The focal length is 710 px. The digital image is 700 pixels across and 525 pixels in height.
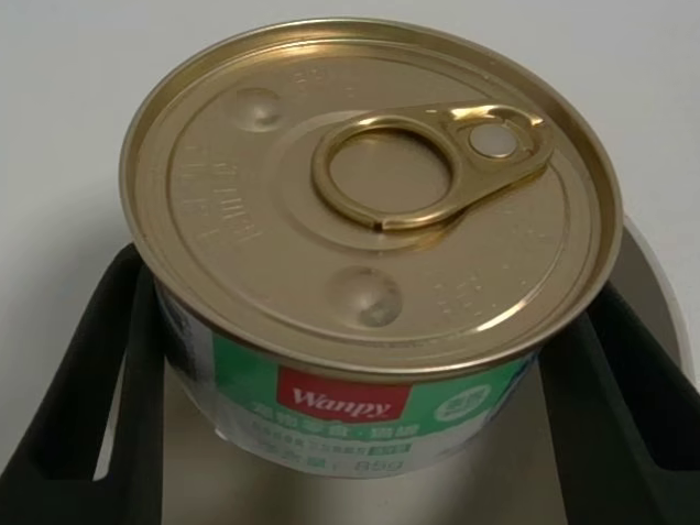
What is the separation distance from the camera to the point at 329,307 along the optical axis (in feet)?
0.306

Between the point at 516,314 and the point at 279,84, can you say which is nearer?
the point at 516,314

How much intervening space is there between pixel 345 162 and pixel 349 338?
0.100 ft

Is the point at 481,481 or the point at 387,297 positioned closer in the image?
the point at 387,297

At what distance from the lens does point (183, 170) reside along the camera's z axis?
0.104 meters

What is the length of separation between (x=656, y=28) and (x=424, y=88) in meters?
0.179

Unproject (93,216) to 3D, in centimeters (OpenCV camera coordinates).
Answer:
(-8.7, -1.6, 23.2)

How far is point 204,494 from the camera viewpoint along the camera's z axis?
0.193 metres

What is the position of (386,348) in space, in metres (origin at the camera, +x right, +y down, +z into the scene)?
(0.004, 0.011, 0.091)

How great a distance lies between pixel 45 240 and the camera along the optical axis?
0.228 meters

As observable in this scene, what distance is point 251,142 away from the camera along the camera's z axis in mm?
109

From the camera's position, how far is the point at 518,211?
4.22 inches

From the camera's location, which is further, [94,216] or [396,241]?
[94,216]

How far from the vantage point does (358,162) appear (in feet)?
0.356

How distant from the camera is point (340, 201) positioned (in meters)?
0.102

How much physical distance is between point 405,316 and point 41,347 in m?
0.160

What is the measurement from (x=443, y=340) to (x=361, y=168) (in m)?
0.030
